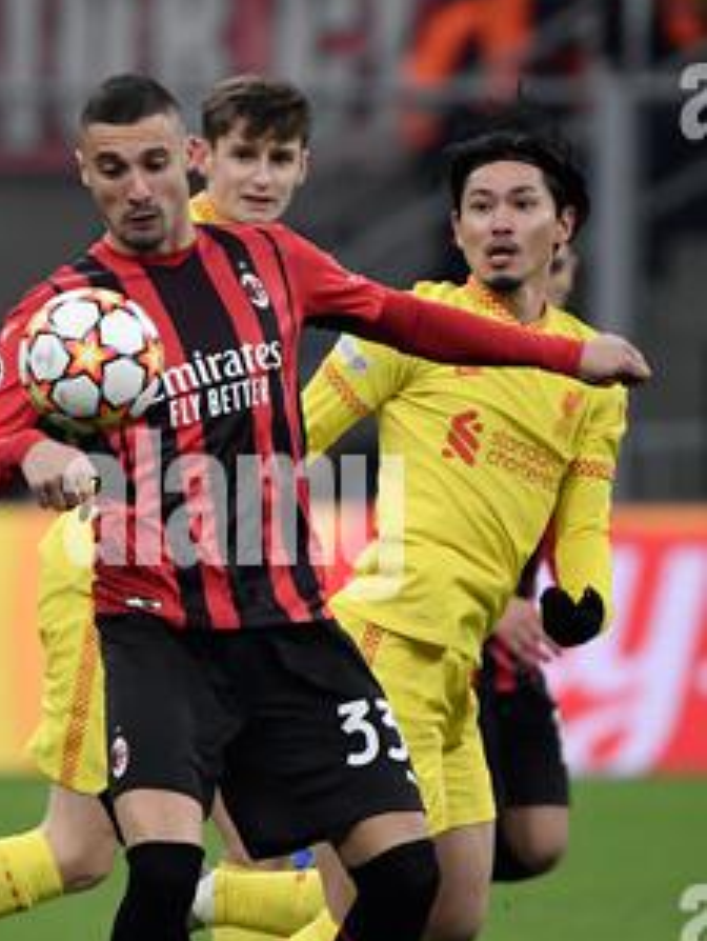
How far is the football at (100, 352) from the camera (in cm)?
1371.9
